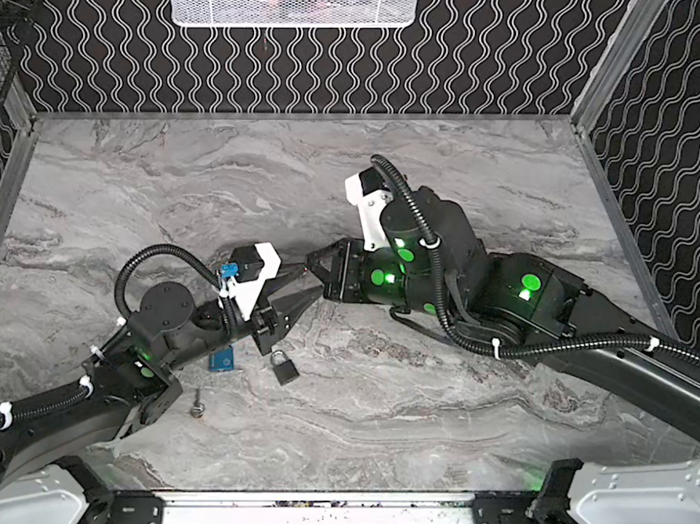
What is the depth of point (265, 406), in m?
0.858
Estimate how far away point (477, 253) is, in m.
0.515
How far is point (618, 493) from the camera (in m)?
0.592
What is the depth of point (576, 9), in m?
1.060
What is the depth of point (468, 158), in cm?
116.9
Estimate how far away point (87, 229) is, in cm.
104.9
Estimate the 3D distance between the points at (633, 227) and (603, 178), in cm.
12.6
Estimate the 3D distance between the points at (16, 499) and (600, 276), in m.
0.924
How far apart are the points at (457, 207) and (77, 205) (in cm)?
78.5
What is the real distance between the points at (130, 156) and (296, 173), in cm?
33.3
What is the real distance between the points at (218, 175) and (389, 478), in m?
0.594
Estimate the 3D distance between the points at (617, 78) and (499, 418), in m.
0.706
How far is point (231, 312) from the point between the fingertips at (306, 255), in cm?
10.9
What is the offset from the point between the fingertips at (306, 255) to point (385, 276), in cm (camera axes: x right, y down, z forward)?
7.2, 0.6, -11.5
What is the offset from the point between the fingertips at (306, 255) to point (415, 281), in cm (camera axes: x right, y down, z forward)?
8.8, 0.1, -16.6
